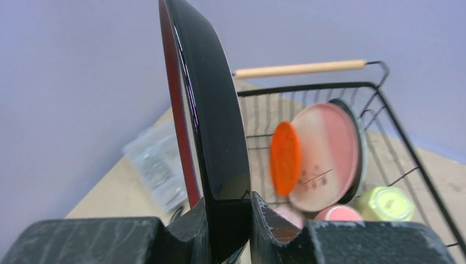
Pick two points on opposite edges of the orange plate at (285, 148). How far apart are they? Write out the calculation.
Physical span: about 14.7 cm
Edges: (285, 121), (285, 195)
Span in the image = 195 - 121 = 74 px
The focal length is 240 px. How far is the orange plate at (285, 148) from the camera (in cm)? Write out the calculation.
Distance from the camera = focal length * physical span / span in the image = 240 * 14.7 / 74 = 47.7 cm
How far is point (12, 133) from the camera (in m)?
0.403
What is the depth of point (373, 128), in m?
0.597
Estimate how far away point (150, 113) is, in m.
0.654
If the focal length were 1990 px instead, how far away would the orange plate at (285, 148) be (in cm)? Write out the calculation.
Distance from the camera = focal length * physical span / span in the image = 1990 * 14.7 / 74 = 395.3 cm
